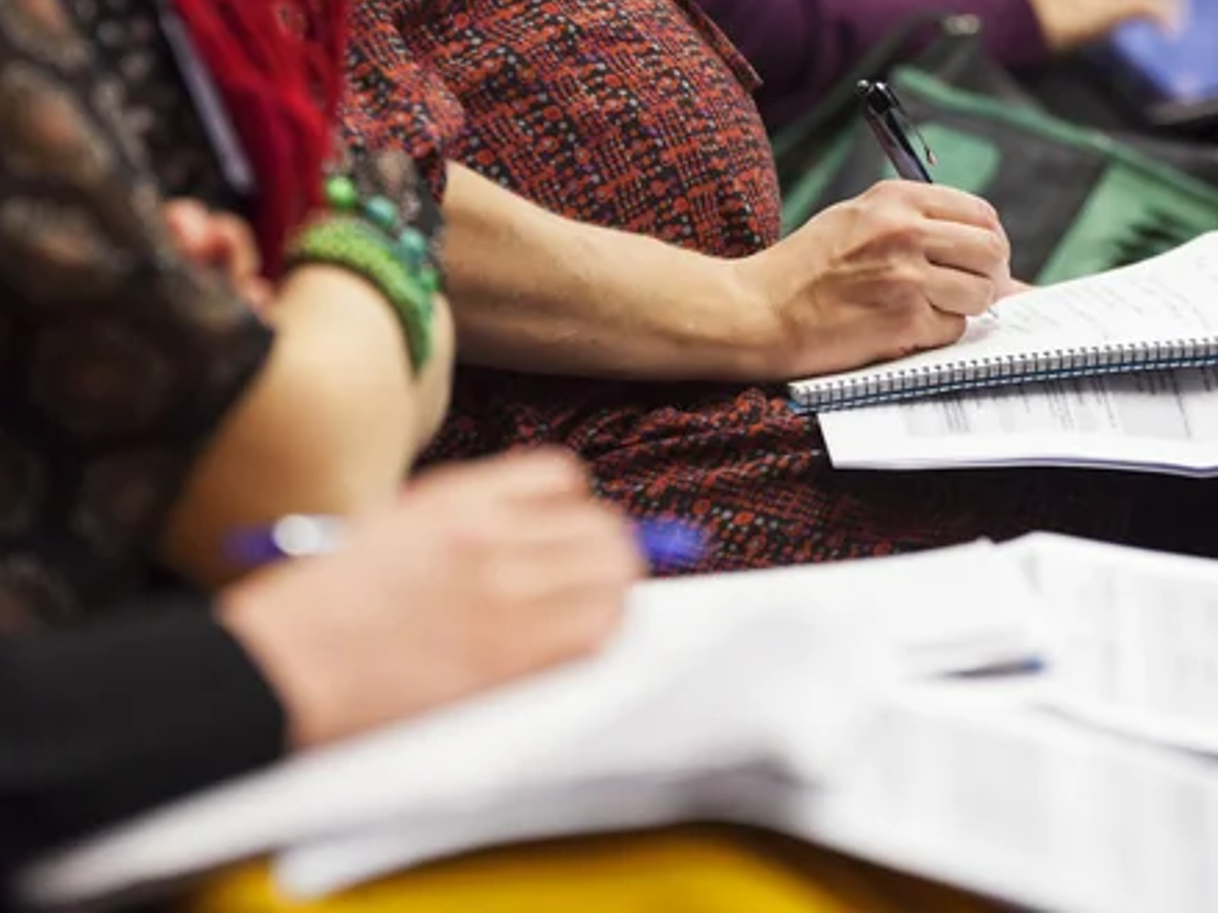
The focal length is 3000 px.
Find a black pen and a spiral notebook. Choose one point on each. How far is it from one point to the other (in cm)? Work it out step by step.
Black pen: pixel (897, 137), depth: about 119.6 cm
Spiral notebook: pixel (1094, 331), depth: about 111.9 cm
Gap in the image plane: about 10.5 cm
Depth gap = 119.6 - 111.9 = 7.7 cm
Total distance = sqrt(gap in the image plane^2 + depth gap^2) = sqrt(10.5^2 + 7.7^2) = 13.0 cm
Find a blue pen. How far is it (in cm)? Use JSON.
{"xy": [328, 534], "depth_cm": 87.9}
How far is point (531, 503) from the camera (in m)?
0.895
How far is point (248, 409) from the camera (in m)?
0.862
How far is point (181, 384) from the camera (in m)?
0.852
